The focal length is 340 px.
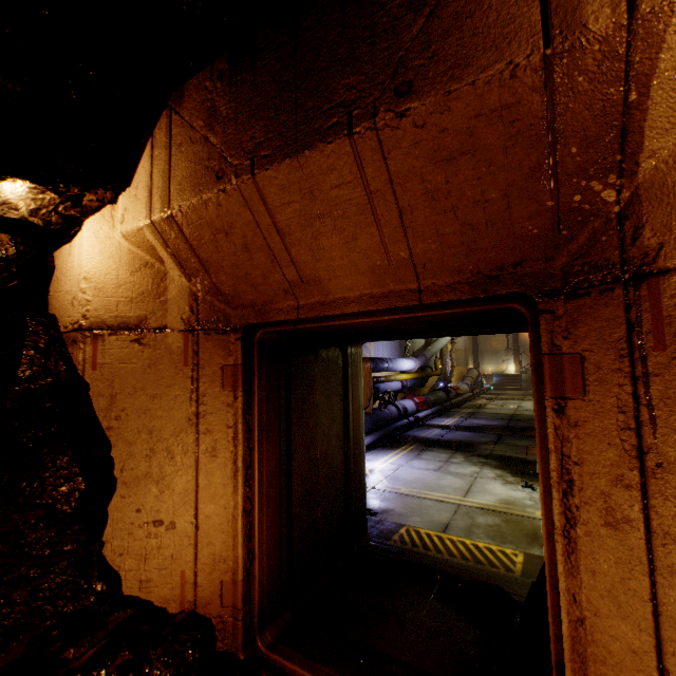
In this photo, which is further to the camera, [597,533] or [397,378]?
[397,378]

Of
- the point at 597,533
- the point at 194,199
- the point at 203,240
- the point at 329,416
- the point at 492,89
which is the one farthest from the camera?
the point at 329,416

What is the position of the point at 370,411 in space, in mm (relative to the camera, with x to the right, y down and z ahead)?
(958, 2184, 10055)

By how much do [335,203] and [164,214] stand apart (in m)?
1.27

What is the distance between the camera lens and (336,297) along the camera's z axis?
7.08ft

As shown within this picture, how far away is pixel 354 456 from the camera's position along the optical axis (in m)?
3.86

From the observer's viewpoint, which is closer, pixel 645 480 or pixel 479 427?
pixel 645 480

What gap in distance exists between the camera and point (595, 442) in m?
1.38

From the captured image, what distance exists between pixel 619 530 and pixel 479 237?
1323 millimetres

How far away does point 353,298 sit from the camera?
2094mm

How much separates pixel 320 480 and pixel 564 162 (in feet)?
10.2

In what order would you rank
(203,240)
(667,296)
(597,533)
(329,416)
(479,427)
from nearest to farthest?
(667,296)
(597,533)
(203,240)
(329,416)
(479,427)

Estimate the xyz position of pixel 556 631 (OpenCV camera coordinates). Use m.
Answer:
(1.00, 1.35, 1.56)

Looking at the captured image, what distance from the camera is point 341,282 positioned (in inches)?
81.6

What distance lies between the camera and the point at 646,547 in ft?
4.00

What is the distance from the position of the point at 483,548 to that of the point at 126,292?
4494 mm

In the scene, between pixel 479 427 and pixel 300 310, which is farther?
pixel 479 427

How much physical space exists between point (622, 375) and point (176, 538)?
2869mm

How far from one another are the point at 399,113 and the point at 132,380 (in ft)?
8.06

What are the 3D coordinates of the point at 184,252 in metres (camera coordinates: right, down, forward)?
(-1.11, -0.61, 2.43)

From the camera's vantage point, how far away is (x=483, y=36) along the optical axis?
49.3 inches

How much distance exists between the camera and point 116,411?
8.19 ft

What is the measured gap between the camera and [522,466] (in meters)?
7.05
